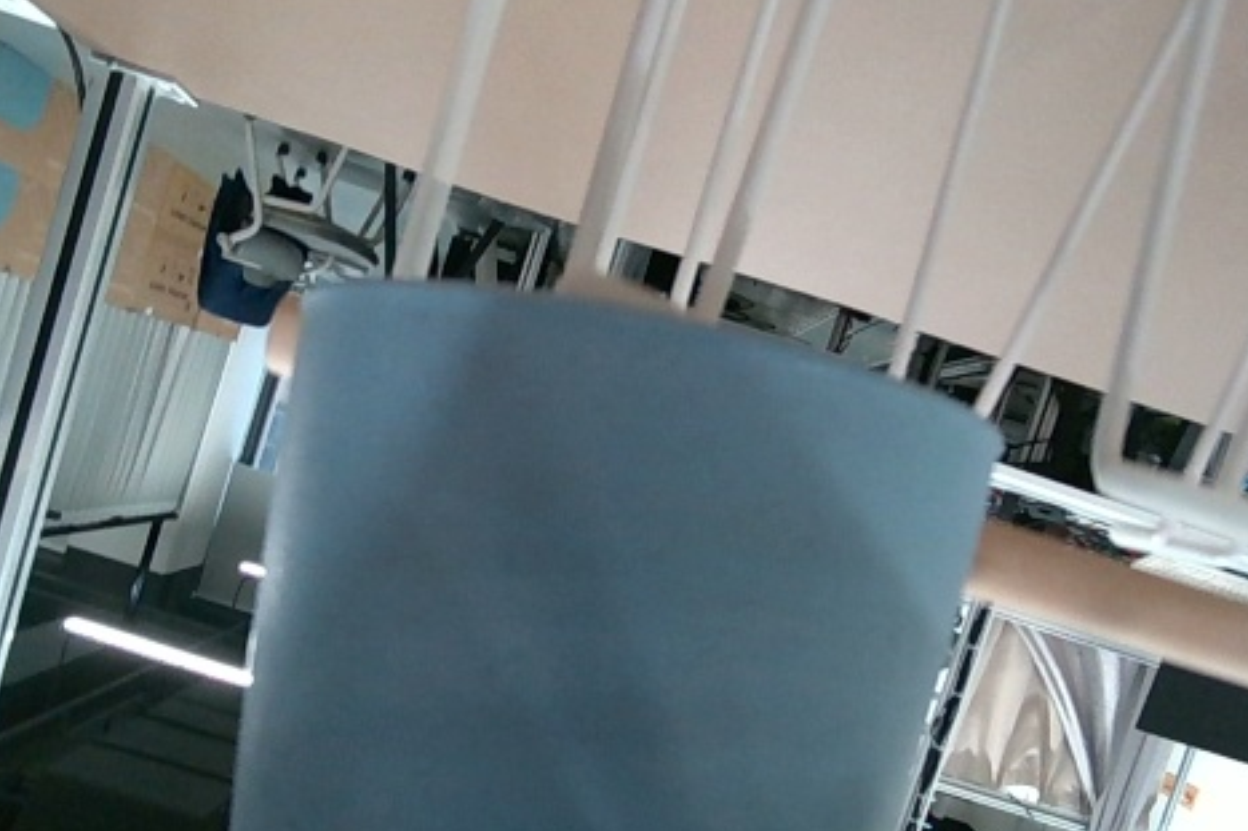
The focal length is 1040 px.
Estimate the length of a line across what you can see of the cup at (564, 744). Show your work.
Real size: about 6.9 cm
Edge pixels: (245, 695), (908, 797)
Size in the image = sqrt((908 - 245)^2 + (797 - 695)^2) = 671 px
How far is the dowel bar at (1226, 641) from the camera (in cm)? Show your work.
Real size: about 1.4 cm
Edge pixels: (1215, 677), (1240, 598)
Size in the image = sqrt((1240 - 1215)^2 + (677 - 598)^2) = 83 px
Depth = focal length * real size / size in the image = 1040 * 1.4 / 83 = 17.5 cm
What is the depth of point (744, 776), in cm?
9.5
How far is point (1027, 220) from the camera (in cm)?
51.7
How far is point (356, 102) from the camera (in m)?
0.697
